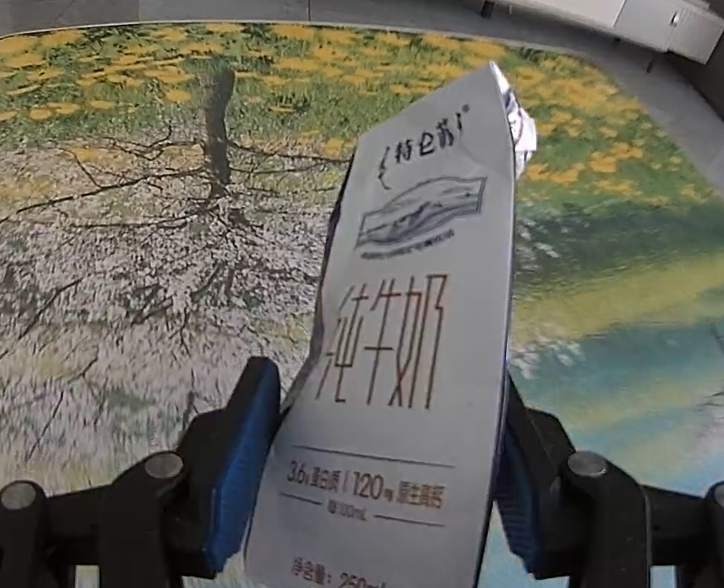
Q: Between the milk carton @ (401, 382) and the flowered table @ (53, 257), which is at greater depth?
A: The flowered table
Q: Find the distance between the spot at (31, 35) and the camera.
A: 30.6 cm
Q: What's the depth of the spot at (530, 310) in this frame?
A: 23.7 cm
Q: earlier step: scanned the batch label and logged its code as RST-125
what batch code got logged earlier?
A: RST-125
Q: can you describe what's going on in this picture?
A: a black and blue gripper is holding a white carton with chinese writing on it. below it is a surface printed with a nature scene of yellow flowers, grass, a tree and water. a grey floor and something white show along the top edge.
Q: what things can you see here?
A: a milk carton, a black and blue gripper, a surface with a printed nature scene, a grey floor and something white in the background.
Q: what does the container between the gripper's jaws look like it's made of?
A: coated paperboard
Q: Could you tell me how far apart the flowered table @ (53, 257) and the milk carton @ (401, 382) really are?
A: 18.1 cm
